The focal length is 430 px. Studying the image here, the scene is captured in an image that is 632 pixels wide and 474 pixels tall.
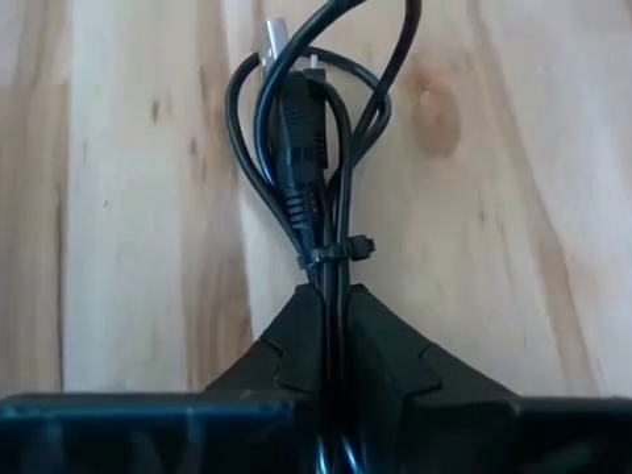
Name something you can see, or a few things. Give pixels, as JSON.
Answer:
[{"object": "black cable", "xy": [306, 145]}]

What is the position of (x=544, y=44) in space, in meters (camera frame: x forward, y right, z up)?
(0.166, 0.087, 0.074)

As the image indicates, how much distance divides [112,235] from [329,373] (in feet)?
0.208

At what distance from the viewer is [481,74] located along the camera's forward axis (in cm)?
15.3

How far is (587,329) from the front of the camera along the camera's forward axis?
13.3 centimetres

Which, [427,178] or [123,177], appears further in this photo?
[427,178]

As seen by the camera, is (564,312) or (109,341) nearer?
(109,341)

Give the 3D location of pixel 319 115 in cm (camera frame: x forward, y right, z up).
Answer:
(11.2, 0.1, 3.2)

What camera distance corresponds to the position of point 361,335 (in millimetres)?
80

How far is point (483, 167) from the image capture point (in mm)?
141

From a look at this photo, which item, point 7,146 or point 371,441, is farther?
point 7,146

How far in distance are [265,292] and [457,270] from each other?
0.057 m

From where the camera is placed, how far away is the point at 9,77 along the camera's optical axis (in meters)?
0.110

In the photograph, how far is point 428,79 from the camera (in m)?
0.146

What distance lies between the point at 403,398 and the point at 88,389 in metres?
0.073

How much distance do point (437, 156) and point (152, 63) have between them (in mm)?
91

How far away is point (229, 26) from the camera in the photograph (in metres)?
0.132

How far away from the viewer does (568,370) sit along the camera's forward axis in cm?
12.7
